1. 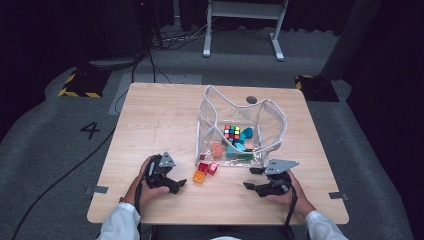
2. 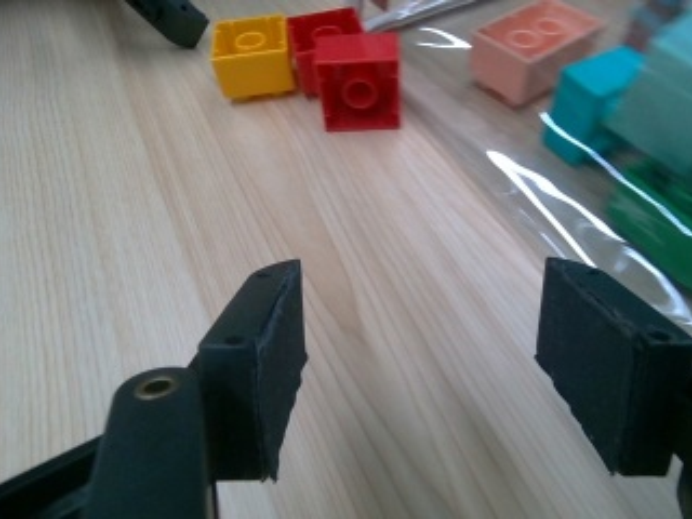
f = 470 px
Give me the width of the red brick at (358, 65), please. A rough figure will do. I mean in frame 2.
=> 3 cm
